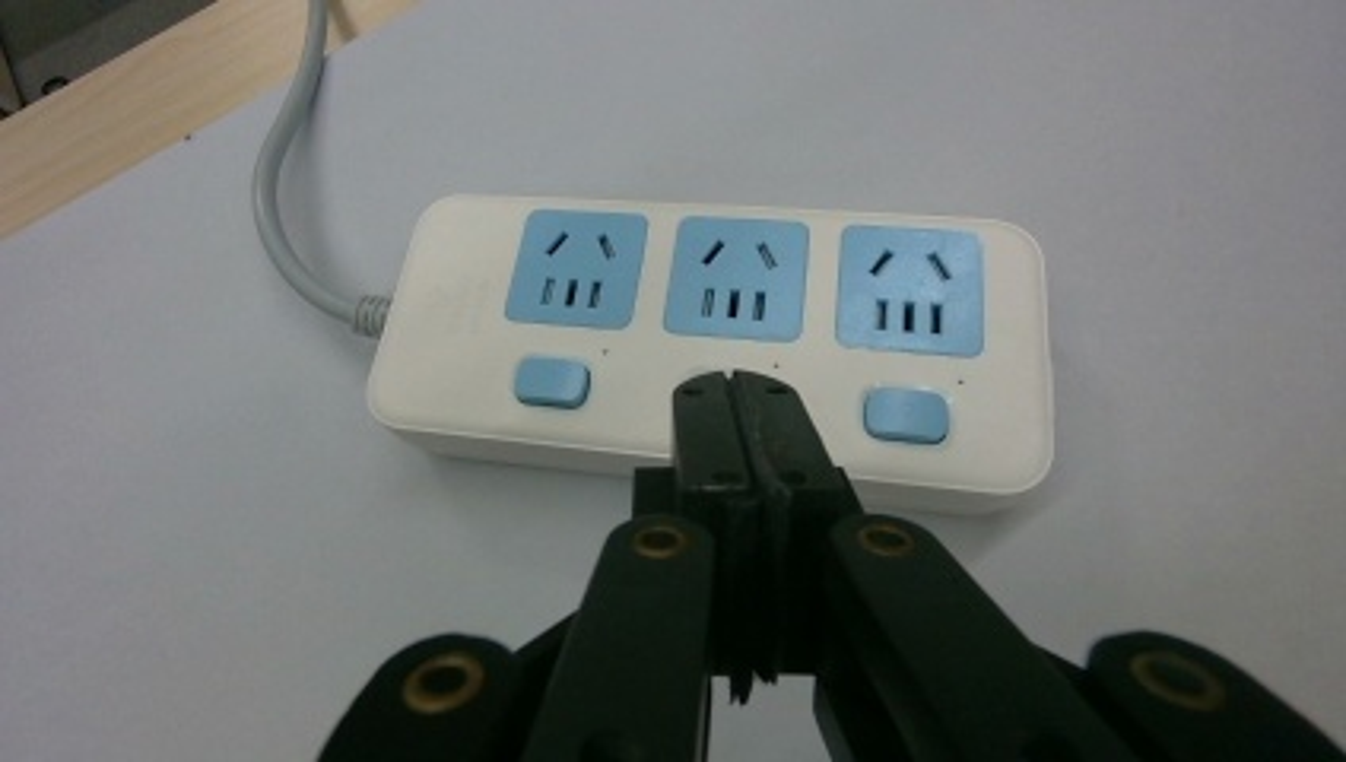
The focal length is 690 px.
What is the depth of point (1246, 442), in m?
0.176
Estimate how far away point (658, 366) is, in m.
0.168
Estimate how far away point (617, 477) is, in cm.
19.1
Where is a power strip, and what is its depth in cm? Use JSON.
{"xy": [573, 303], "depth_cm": 18.0}
